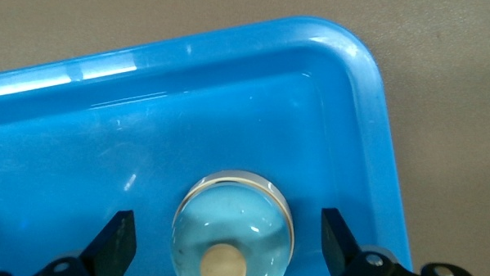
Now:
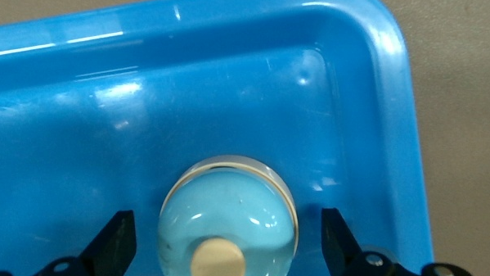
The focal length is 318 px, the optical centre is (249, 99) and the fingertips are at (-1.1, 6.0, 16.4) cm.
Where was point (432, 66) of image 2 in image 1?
[410, 88]
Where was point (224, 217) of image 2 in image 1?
[228, 225]
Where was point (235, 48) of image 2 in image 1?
[235, 77]
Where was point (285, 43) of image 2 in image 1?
[278, 72]
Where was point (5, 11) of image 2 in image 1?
[34, 48]
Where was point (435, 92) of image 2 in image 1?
[414, 110]
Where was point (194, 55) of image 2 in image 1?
[199, 83]
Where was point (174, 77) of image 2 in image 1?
[182, 103]
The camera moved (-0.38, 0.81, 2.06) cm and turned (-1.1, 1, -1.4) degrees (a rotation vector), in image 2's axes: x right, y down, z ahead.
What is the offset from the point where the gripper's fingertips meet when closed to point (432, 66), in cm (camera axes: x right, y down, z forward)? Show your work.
In image 1: (410, 88)
Lens distortion: small
Corrected for the turn = (410, 88) rotated by (1.1, -1, 1.4) degrees = (403, 86)
Disparity in x = 403 - 432 = -29 px
Pixels from centre = 403 - 249 = 154 px
Depth = (focal length * move right - pixels from centre * move ahead) / disparity = (318 * (-0.38) - 154 * 2.06) / (-29) = (-120.84 - 317.24) / (-29) = -438.08 / (-29) = 15.1 cm
Right of the camera = (x - centre x) * depth / focal length = (432 - 249) * 15.1 / 318 = 8.7 cm
Down from the camera = (y - centre y) * depth / focal length = (66 - 99) * 15.1 / 318 = -1.6 cm
From the fingertips = (right, down, depth) - fingertips = (8.7, -1.6, 15.1) - (-1.1, 6.0, 16.4) = (9.8, -7.6, -1.3) cm
Between the fingers? no
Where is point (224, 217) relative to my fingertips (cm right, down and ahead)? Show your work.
In image 1: (228, 225)
Lens distortion: small
Corrected for the turn = (228, 225) rotated by (1.1, -1, 1.4) degrees = (220, 218)
Disparity in x = 220 - 224 = -4 px, too small to triangulate
Estimated depth: about 11.9 cm
Right of the camera = (x - centre x) * depth / focal length = (224 - 249) * 11.9 / 318 = -0.9 cm
Down from the camera = (y - centre y) * depth / focal length = (217 - 99) * 11.9 / 318 = 4.4 cm
From the fingertips = (right, down, depth) - fingertips = (-0.9, 4.4, 11.9) - (-1.1, 6.0, 16.4) = (0.2, -1.6, -4.5) cm
Between the fingers? no
